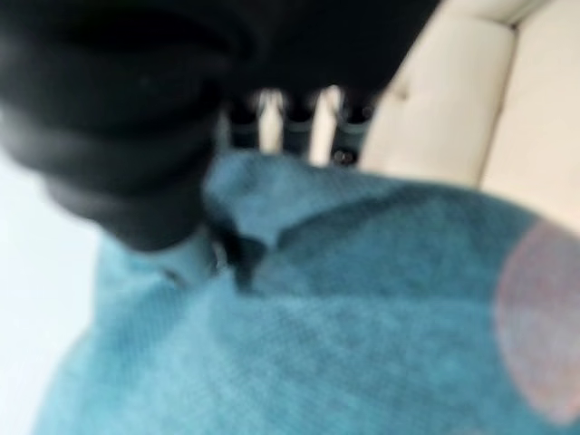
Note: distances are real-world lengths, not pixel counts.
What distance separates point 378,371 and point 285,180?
2.60 inches

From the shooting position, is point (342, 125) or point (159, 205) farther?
point (342, 125)

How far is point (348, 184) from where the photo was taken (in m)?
0.097

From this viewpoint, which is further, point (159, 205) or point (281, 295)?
point (281, 295)

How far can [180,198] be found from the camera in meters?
0.065

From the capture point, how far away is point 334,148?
114mm

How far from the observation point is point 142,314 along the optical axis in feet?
0.323

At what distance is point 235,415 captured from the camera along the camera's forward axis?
79 mm

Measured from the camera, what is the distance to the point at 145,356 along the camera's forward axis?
0.094m

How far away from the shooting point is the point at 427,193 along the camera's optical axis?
9.5cm

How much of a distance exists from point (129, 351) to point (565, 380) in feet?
0.421

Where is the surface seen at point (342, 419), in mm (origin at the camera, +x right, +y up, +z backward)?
(17, -50, -76)

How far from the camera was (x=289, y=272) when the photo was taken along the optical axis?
0.301 ft

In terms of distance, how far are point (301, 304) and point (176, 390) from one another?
46mm

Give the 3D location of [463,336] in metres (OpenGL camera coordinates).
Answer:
(0.053, -0.030, -0.082)

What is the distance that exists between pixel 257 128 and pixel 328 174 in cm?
3.6
